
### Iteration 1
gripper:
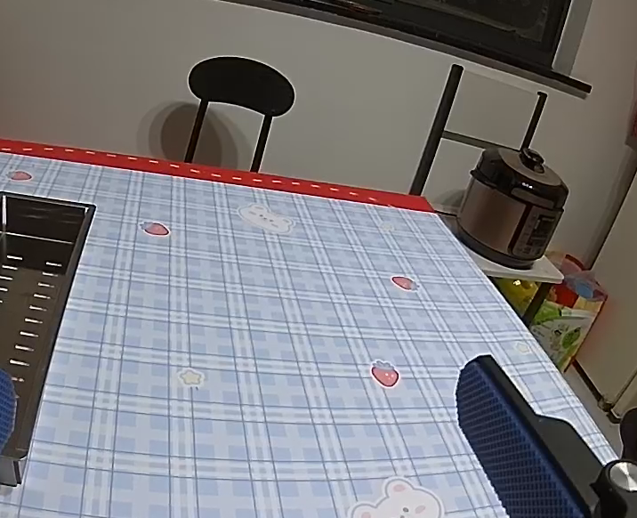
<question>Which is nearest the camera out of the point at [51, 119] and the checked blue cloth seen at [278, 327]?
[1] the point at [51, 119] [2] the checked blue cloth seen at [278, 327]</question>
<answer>[2] the checked blue cloth seen at [278, 327]</answer>
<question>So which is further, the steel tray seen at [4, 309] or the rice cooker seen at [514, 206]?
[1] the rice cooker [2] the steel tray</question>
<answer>[1] the rice cooker</answer>
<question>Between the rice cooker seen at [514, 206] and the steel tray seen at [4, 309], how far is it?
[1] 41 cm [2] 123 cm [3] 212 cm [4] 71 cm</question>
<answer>[2] 123 cm</answer>

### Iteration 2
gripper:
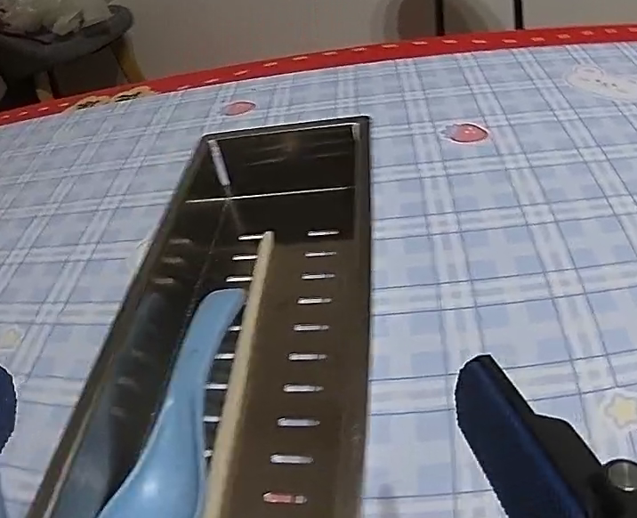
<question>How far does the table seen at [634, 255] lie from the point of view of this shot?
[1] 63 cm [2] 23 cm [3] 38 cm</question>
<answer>[2] 23 cm</answer>
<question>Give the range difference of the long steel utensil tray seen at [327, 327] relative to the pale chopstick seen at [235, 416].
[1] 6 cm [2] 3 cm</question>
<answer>[2] 3 cm</answer>
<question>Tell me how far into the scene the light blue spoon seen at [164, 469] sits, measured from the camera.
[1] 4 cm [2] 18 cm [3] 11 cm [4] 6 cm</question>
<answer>[2] 18 cm</answer>
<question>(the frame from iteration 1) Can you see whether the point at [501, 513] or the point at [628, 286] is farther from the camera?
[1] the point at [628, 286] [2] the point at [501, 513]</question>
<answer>[1] the point at [628, 286]</answer>

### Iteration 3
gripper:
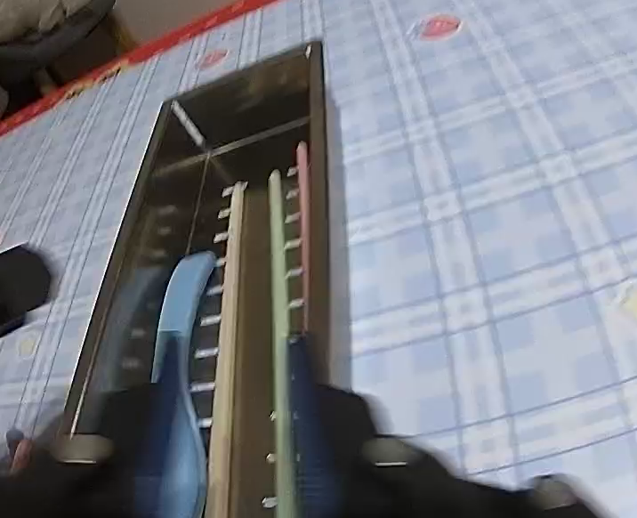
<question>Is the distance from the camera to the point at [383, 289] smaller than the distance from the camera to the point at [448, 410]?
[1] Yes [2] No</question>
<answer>[2] No</answer>
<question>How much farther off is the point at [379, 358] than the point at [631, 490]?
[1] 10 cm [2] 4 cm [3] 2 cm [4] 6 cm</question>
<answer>[4] 6 cm</answer>
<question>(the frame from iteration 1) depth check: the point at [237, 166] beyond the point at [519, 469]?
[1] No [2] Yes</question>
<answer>[2] Yes</answer>

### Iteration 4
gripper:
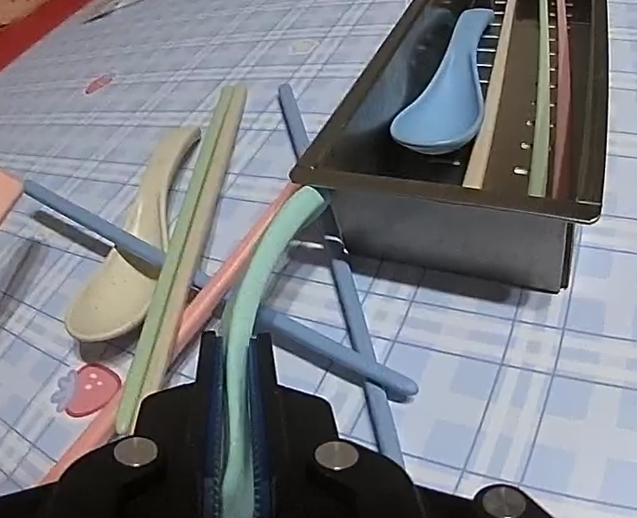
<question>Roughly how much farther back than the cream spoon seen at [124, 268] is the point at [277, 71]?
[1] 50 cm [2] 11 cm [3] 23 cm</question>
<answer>[2] 11 cm</answer>
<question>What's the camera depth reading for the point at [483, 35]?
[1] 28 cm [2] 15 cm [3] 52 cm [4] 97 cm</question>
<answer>[1] 28 cm</answer>

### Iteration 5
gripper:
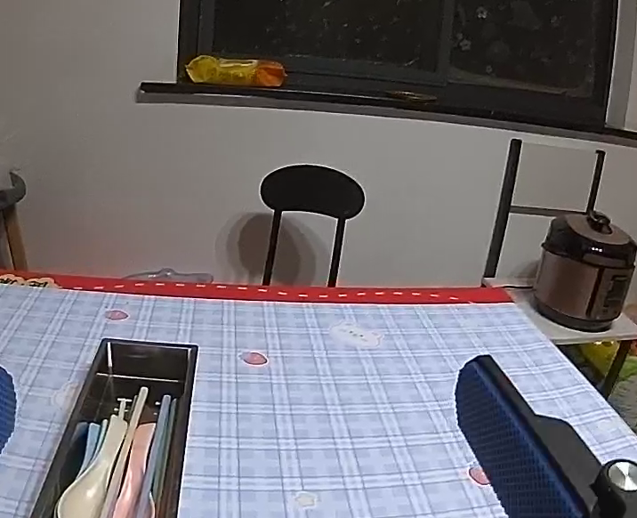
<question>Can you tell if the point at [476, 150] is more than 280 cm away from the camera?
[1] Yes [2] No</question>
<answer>[2] No</answer>
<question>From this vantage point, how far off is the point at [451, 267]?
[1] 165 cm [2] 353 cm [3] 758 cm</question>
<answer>[1] 165 cm</answer>
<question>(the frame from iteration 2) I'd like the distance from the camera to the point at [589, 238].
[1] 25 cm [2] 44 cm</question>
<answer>[1] 25 cm</answer>
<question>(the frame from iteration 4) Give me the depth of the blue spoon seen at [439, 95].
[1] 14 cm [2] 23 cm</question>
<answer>[2] 23 cm</answer>
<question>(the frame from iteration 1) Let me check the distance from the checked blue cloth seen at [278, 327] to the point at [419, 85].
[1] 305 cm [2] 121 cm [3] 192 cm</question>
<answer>[2] 121 cm</answer>
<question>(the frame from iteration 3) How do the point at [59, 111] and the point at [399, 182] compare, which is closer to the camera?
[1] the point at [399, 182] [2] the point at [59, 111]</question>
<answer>[1] the point at [399, 182]</answer>
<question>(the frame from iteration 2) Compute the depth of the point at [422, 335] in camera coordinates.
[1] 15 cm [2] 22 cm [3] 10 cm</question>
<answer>[2] 22 cm</answer>
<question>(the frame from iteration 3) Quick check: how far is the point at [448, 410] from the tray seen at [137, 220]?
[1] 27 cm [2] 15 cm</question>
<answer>[2] 15 cm</answer>
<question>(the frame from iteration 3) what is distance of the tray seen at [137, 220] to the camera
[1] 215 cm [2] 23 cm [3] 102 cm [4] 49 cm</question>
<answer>[2] 23 cm</answer>
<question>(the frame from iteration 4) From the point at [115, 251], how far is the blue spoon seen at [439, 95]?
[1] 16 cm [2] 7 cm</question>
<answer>[1] 16 cm</answer>
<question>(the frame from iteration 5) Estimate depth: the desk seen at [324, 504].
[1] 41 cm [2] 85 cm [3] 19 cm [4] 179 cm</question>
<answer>[1] 41 cm</answer>
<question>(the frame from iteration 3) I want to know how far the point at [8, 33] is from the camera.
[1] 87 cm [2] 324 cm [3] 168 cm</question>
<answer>[1] 87 cm</answer>
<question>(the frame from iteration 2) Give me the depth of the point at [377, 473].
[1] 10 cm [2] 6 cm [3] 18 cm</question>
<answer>[3] 18 cm</answer>
